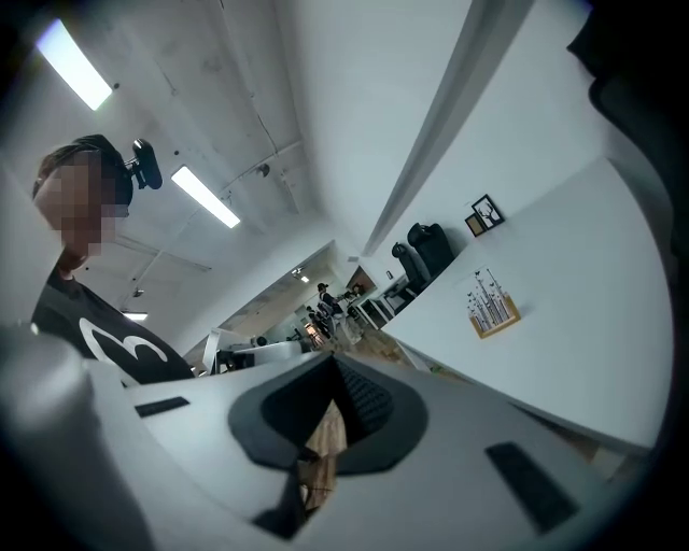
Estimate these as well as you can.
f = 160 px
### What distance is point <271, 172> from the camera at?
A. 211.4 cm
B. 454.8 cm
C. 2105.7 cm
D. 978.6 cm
A. 211.4 cm

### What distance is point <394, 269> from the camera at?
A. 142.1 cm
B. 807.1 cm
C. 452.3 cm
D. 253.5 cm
D. 253.5 cm

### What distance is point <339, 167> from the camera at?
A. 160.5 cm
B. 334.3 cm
A. 160.5 cm

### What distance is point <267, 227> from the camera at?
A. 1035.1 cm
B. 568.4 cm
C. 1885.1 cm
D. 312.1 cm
D. 312.1 cm

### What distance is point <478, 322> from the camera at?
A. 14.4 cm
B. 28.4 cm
B. 28.4 cm

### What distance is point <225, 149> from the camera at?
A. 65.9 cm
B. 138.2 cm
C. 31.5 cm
B. 138.2 cm

